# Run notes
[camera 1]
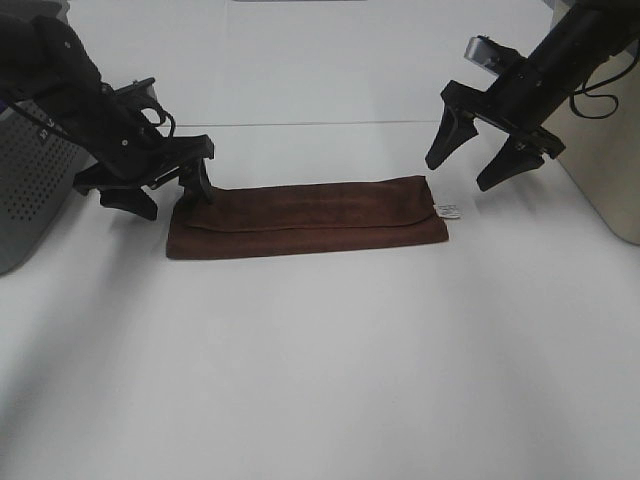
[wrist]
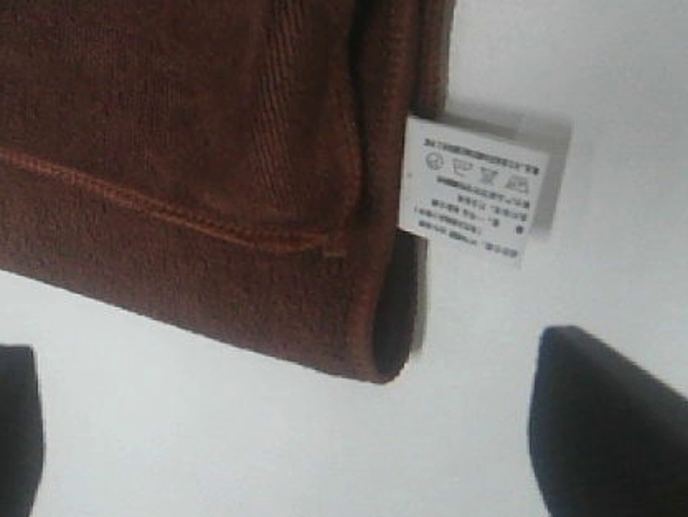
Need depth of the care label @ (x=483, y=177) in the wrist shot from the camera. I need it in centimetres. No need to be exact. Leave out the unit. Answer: 17
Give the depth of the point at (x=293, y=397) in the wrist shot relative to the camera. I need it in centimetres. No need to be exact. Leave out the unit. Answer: 22
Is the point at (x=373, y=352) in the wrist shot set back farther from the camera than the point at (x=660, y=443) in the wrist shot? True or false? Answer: true
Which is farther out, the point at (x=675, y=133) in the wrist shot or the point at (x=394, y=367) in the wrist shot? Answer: point at (x=394, y=367) in the wrist shot
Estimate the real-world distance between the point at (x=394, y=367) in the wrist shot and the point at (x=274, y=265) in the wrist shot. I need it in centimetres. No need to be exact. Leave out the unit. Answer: 4
